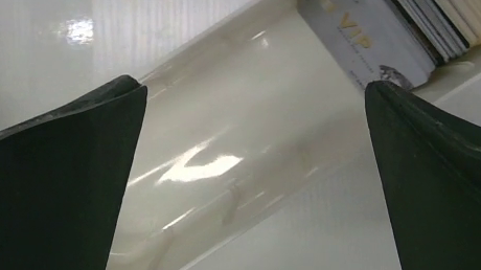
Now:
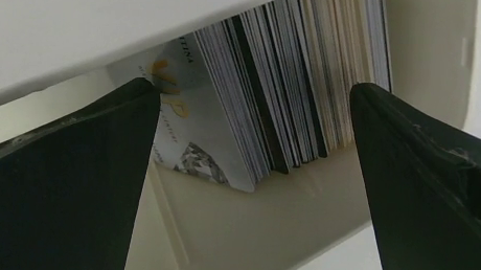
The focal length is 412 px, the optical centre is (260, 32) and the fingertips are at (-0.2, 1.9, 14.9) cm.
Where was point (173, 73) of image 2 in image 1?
[350, 17]
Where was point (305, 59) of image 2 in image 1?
out of view
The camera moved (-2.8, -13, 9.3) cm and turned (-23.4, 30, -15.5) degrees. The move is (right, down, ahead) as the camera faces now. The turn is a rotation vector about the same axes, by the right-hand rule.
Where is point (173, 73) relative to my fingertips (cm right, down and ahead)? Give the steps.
In image 1: (350, 17)
Lens distortion: small
With the camera's turn undone = (350, 17) rotated by (23.4, -30, 15.5) degrees = (153, -172)
Disparity in y = -172 - 73 = -245 px
Pixels from centre = -172 - 32 = -204 px
Depth = (focal length · move down - pixels from centre · move ahead) / disparity = (412 · (-13) - (-204) · 9.3) / (-245) = (-5356 - (-1897.2)) / (-245) = -3458.8 / (-245) = 14.1 cm
Right of the camera = (x - centre x) · depth / focal length = (173 - 260) · 14.1 / 412 = -3.0 cm
Down from the camera = (y - centre y) · depth / focal length = (73 - 32) · 14.1 / 412 = 1.4 cm
Offset = (right, down, depth) - fingertips = (-3.0, 1.4, 14.1) - (-0.2, 1.9, 14.9) = (-2.8, -0.5, -0.8) cm
If I closed now, would that point be between the fingertips? maybe
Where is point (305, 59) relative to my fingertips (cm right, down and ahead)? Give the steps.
In image 1: out of view, so can't triangulate
Depth ≈ 14.2 cm
Right of the camera = (x - centre x) · depth / focal length = (305 - 260) · 14.2 / 412 = 1.6 cm
Down from the camera = (y - centre y) · depth / focal length = (59 - 32) · 14.2 / 412 = 0.9 cm
Offset = (right, down, depth) - fingertips = (1.6, 0.9, 14.2) - (-0.2, 1.9, 14.9) = (1.8, -1.0, -0.7) cm
If I closed now, would that point be between the fingertips? maybe
